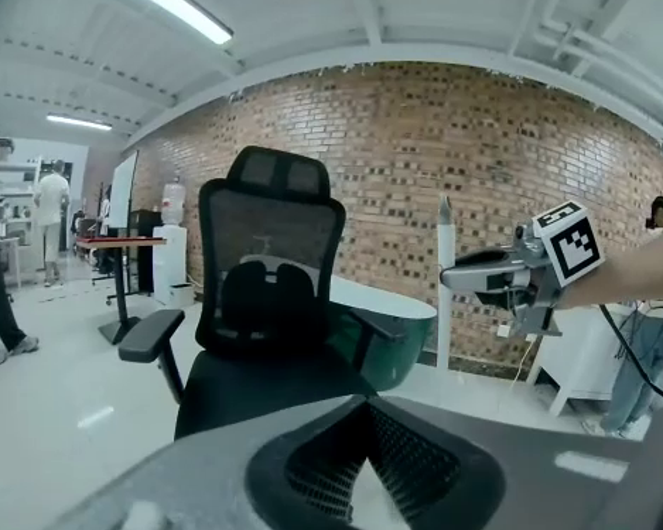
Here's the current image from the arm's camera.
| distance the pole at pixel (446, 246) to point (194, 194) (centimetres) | 279.1 |
